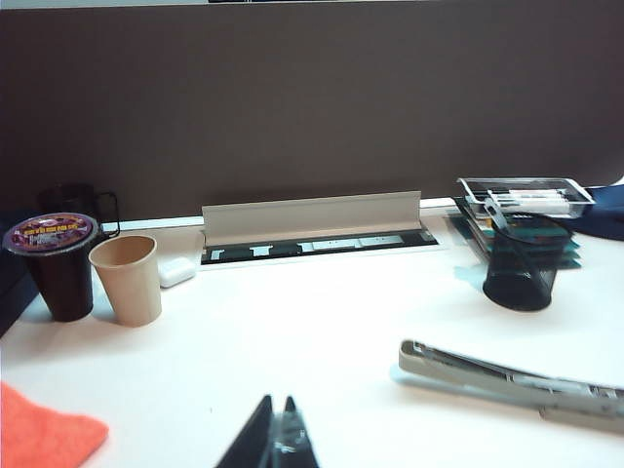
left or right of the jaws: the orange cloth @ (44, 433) Left.
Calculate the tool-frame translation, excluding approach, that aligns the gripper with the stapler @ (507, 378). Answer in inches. 7.1 in right, then 9.4 in down.
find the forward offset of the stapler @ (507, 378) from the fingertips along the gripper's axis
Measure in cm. ~23.5 cm.
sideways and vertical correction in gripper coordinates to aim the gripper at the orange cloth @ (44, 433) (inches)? 9.1 in left, then 10.1 in down.
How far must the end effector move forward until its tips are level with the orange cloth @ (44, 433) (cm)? ~18.5 cm.
